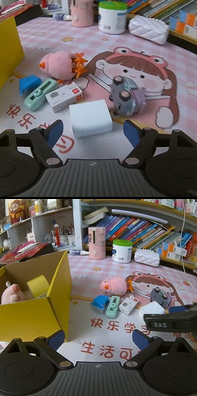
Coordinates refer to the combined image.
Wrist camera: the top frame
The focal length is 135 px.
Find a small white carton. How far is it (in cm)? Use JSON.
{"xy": [64, 96], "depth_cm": 20.8}
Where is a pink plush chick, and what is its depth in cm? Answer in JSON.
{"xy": [59, 66], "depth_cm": 22.7}
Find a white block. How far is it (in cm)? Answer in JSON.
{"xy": [91, 118], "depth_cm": 16.5}
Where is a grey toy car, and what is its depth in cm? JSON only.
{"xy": [125, 96], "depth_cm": 17.1}
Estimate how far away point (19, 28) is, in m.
0.519
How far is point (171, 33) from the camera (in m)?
0.384
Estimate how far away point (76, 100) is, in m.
0.219
